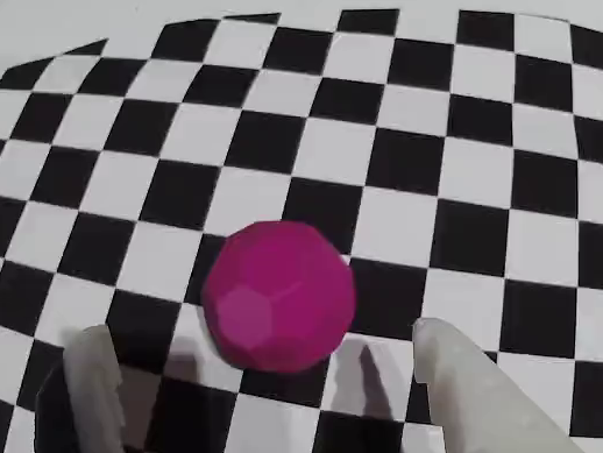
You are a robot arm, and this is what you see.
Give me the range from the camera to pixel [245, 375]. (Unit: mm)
I'd say 150 millimeters.
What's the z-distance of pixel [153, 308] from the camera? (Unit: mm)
Around 161 millimeters.
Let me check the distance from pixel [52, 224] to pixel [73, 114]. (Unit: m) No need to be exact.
I'd say 0.04 meters.
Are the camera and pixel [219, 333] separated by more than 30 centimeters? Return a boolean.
false
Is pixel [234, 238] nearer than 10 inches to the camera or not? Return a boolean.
true
